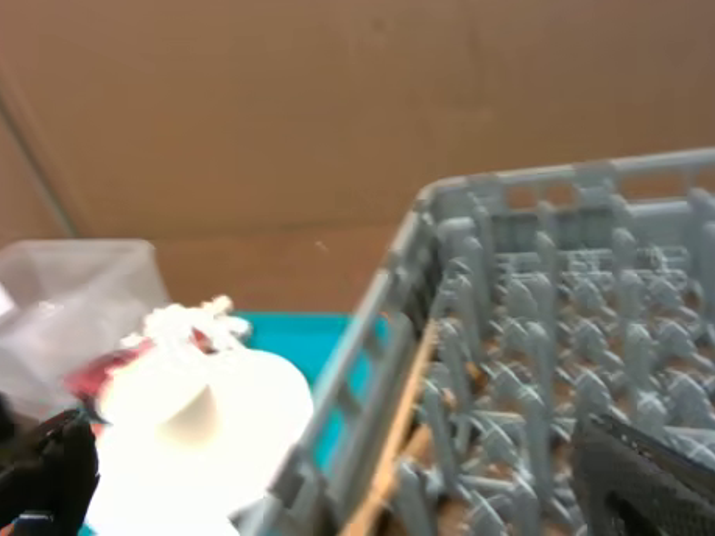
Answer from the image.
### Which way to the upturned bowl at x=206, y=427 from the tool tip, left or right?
Left.

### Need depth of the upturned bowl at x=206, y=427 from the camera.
35.8 cm.

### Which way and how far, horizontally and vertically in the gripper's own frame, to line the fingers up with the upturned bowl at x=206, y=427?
Left by 9.2 cm and down by 19.0 cm.

